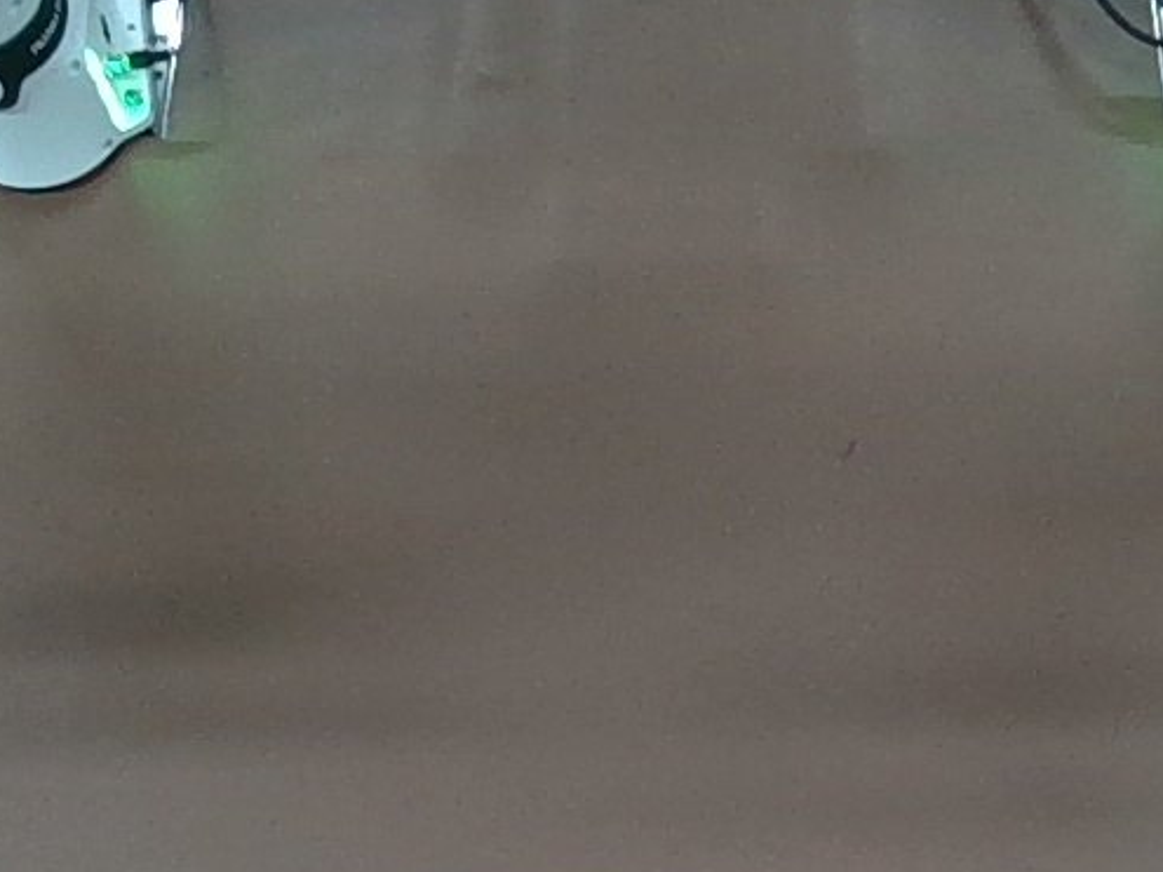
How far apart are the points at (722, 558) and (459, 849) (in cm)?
29.1
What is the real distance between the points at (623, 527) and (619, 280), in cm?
21.3
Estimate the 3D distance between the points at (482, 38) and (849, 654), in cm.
63.5
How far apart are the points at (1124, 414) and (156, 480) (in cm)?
75.1
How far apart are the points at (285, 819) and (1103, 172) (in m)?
0.836
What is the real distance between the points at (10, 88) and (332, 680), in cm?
53.2
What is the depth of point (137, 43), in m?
1.335
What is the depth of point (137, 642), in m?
1.153
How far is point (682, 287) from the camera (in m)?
1.243
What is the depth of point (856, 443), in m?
1.201
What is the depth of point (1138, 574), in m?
1.158
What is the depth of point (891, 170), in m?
1.285
